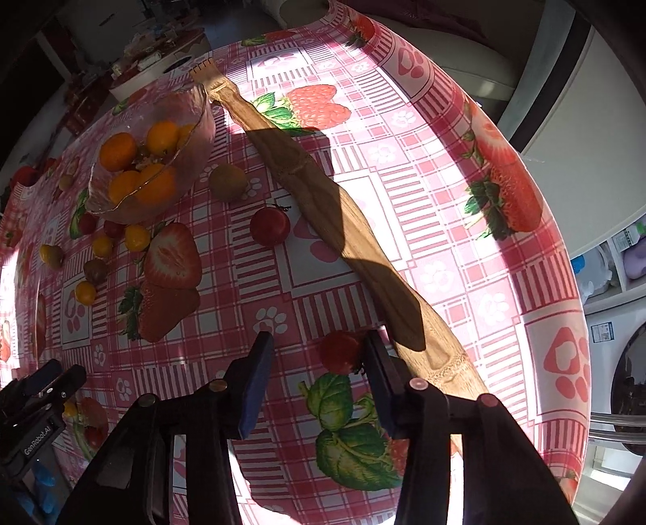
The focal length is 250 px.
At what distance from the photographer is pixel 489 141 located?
104 millimetres

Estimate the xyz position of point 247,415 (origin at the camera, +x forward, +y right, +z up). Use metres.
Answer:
(0.070, -0.023, -0.046)

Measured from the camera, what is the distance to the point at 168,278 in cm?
15.8

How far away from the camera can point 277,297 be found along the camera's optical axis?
14.3cm

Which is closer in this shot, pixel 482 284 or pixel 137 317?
pixel 482 284

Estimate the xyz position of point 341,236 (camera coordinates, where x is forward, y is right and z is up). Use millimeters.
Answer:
(139, 14, 22)

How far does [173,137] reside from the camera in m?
0.17

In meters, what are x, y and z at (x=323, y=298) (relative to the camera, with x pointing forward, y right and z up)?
(0.139, 0.004, -0.013)

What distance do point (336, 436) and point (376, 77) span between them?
28.0cm

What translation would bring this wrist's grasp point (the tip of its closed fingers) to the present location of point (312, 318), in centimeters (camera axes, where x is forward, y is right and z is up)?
(0.8, -0.4, 1.3)

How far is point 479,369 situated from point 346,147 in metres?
0.17

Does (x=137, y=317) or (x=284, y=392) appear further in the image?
(x=137, y=317)

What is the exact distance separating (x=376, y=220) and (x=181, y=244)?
0.453ft

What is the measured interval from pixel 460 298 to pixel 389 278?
0.04 m

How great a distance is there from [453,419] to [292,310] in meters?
0.10

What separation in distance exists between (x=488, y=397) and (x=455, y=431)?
0.02m

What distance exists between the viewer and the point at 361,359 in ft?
0.38

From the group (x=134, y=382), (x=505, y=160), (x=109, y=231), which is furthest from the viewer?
(x=109, y=231)

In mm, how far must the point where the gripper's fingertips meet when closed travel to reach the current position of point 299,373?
20

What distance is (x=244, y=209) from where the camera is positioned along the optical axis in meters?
0.16

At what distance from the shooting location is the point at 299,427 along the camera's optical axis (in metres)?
0.12

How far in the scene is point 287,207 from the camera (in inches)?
5.74

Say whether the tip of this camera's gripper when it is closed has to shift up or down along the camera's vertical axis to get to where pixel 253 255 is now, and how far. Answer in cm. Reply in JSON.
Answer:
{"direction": "up", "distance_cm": 4.9}

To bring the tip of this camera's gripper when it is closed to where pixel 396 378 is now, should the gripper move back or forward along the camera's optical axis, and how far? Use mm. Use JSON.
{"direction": "back", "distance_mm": 47}

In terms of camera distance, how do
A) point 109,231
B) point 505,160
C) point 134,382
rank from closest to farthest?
1. point 505,160
2. point 134,382
3. point 109,231

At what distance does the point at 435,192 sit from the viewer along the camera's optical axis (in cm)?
14.0
